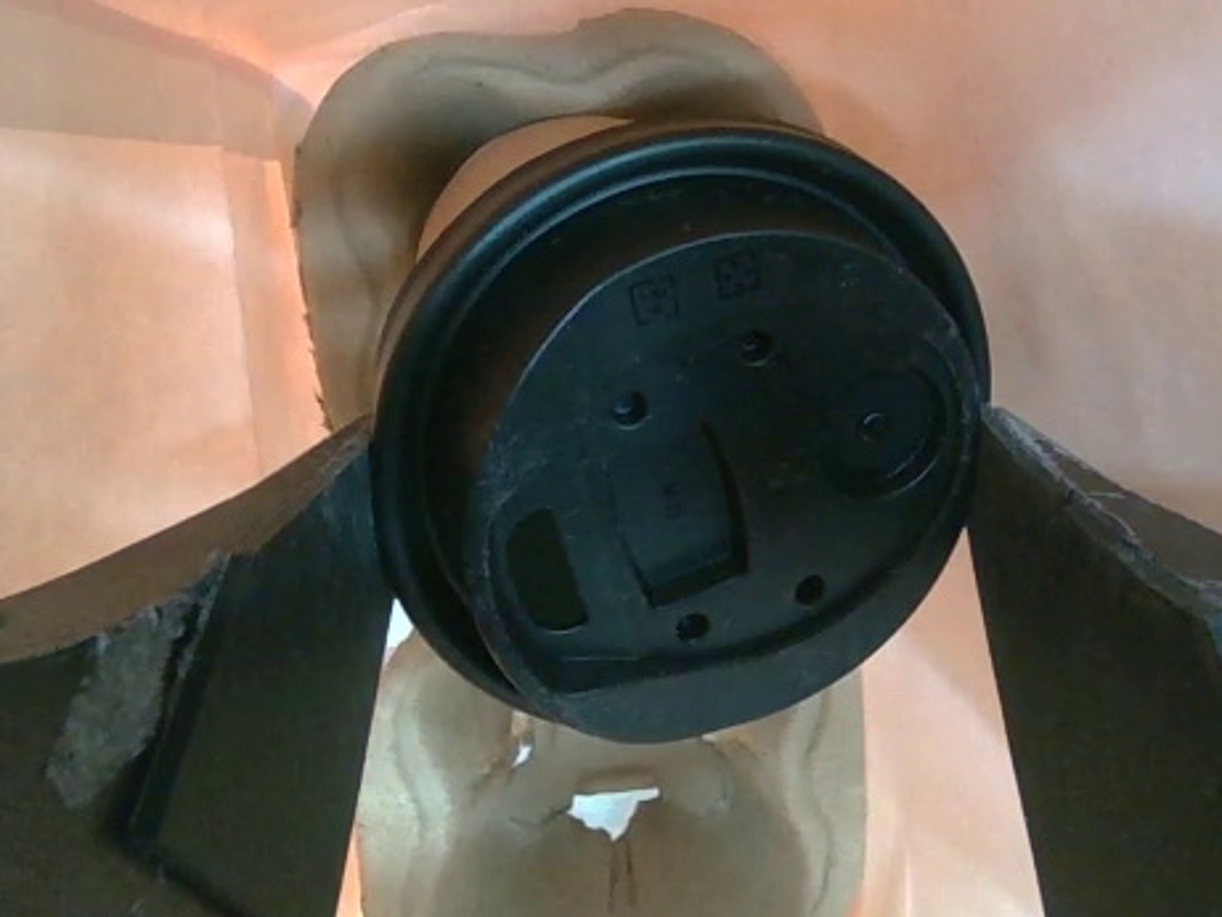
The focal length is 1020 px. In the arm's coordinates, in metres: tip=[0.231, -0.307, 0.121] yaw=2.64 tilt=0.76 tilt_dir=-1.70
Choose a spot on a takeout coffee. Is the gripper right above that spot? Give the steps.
Takeout coffee: pixel (682, 435)
Going straight down, the gripper lands at: (694, 429)
Offset right in the image ~ 0.008 m
Offset up in the image ~ 0.008 m
Image right, in the arm's axes = (cos(yaw), sin(yaw)) = (cos(2.64), sin(2.64)) = (-0.877, 0.481)
Image up, in the arm's axes = (-sin(yaw), cos(yaw)) = (-0.481, -0.877)
Move = offset right * image right + offset up * image up = 0.008 * (-0.877, 0.481) + 0.008 * (-0.481, -0.877) = (-0.011, -0.003) m
Goal = tip + move = (0.231, -0.307) + (-0.011, -0.003) = (0.220, -0.310) m
Length of the move = sqrt((-0.011)**2 + (-0.003)**2) = 0.011 m
Lined up (within 0.02 m)? 0.011 < 0.02, so yes
